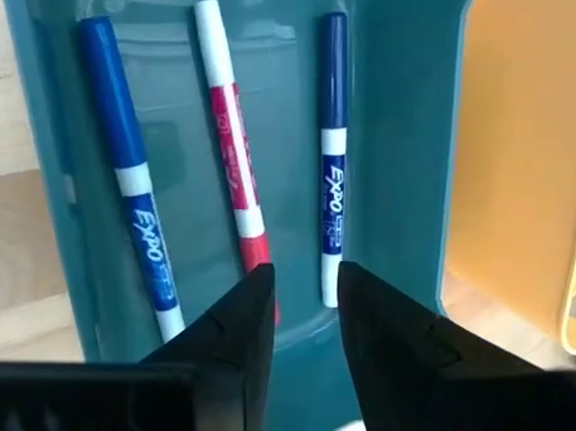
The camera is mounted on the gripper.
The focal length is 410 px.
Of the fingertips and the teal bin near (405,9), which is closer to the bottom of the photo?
The fingertips.

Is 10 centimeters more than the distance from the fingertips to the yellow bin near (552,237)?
No.

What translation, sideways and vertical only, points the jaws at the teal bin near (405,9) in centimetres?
right by 4.7, then up by 7.4

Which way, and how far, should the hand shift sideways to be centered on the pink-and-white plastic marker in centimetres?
left by 2.2

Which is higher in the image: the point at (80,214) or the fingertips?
The point at (80,214).

